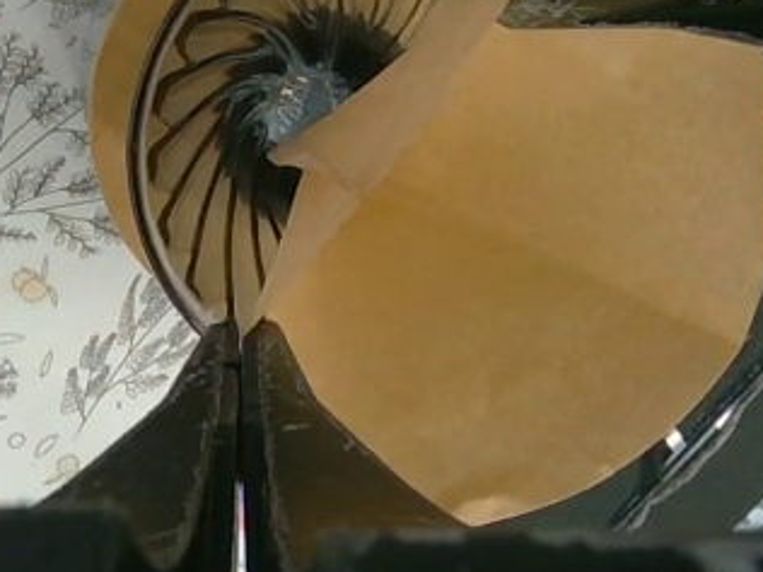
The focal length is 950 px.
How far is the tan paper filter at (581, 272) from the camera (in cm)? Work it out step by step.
Physical size ≈ 8.6 cm
Opposite edges: (400, 60), (693, 404)
Apparent size = √((693 − 400)² + (404 − 60)²) = 452 px
Distance from the camera = focal length × physical size ÷ apparent size = 950 × 8.6 ÷ 452 = 18.1 cm
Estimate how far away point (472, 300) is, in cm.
19.6
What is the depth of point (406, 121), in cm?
16.7
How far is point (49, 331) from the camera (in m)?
0.358
